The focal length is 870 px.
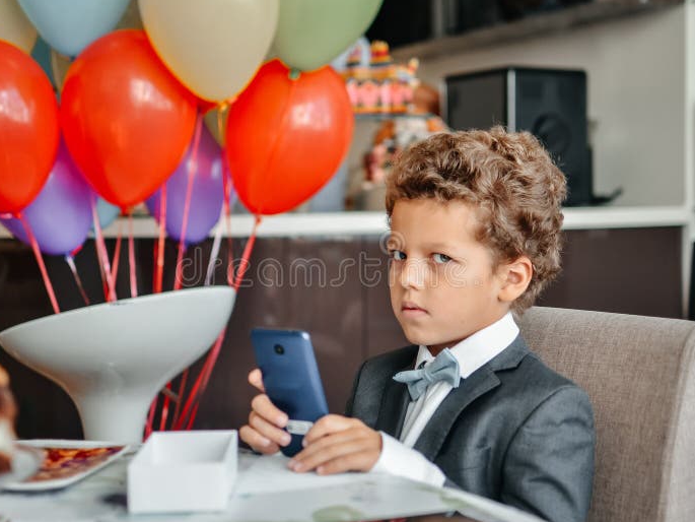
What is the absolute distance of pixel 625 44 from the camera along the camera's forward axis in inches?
120

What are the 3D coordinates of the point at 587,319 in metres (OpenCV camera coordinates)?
(0.31, 0.07, 1.11)

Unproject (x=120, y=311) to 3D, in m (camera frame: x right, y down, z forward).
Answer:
(-0.39, 0.09, 1.49)

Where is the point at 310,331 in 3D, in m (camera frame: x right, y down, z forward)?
(-0.10, 0.19, 2.38)

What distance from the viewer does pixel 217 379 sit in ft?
7.72

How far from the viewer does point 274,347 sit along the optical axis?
0.87 m

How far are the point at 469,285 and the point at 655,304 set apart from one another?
6.54 ft

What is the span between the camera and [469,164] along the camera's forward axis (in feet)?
3.50

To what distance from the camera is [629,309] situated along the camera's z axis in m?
2.83

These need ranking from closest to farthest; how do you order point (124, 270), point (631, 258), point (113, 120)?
point (113, 120), point (124, 270), point (631, 258)

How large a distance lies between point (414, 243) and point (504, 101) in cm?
185

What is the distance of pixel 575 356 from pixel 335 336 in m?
1.35

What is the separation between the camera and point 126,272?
7.68ft

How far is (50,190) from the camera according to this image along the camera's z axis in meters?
1.74

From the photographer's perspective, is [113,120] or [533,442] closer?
[533,442]

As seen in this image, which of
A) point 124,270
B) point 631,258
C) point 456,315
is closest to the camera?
point 456,315

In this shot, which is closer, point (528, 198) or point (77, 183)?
point (528, 198)

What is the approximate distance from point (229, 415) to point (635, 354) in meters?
1.53

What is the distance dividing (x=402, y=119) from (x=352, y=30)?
150 cm

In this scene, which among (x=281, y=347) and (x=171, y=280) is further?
(x=171, y=280)

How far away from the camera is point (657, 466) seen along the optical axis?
0.94 meters

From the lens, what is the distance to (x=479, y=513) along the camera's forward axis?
2.37 ft

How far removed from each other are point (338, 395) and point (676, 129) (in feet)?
4.76
